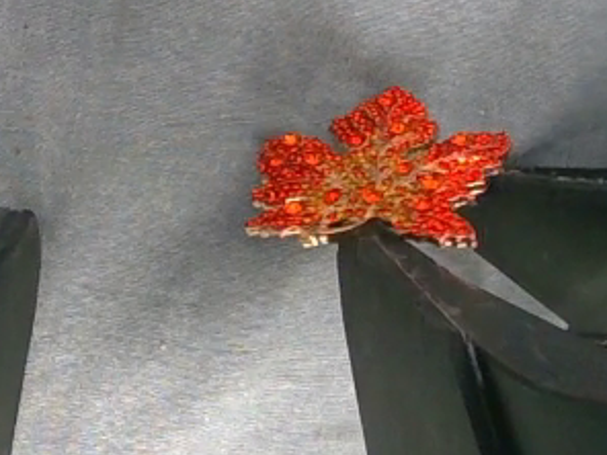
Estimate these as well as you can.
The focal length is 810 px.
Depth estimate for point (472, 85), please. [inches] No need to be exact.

6

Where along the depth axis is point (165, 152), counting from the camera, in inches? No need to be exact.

6

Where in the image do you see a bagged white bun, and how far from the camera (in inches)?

Can't see any bagged white bun

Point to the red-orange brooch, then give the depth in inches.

(378, 173), 6 inches

